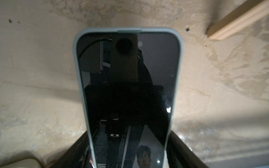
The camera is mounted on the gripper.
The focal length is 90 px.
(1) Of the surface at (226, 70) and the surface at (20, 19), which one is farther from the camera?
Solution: I'd go with the surface at (226, 70).
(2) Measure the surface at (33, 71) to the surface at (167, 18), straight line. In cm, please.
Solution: Roughly 15.3 cm in a straight line.
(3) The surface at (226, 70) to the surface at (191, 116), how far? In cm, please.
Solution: 6.9 cm or so.
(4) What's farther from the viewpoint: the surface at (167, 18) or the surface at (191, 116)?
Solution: It's the surface at (191, 116).
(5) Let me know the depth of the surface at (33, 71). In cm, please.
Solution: About 10.0 cm.
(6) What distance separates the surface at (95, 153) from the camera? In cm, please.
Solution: Maybe 10.2 cm.
